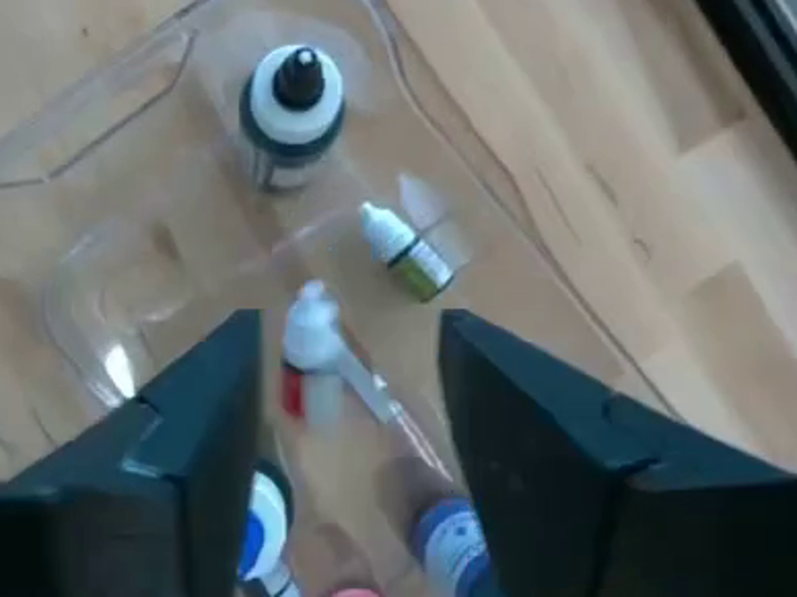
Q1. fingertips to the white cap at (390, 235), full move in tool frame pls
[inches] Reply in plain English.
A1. Shift 1.0 inches right, 1.8 inches down and 6.7 inches forward.

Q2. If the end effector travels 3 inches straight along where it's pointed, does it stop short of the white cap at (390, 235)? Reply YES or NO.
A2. YES

